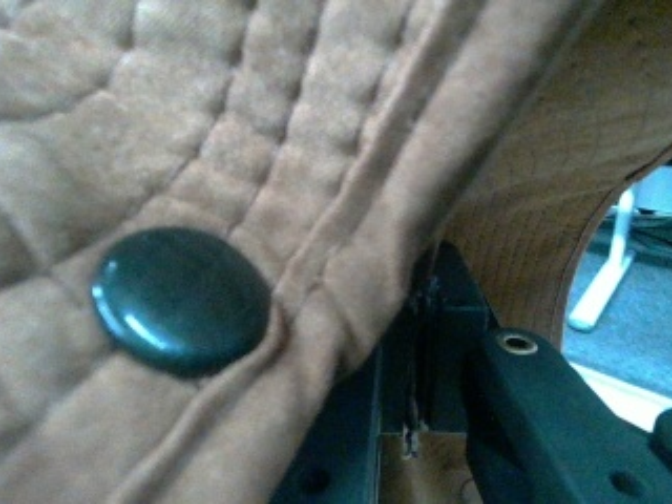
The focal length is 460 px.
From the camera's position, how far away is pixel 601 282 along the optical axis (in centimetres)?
149.2

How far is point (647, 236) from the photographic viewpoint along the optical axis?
169.5cm

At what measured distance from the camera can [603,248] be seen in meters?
1.661

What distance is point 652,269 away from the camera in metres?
1.530

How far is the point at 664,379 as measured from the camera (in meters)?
1.142
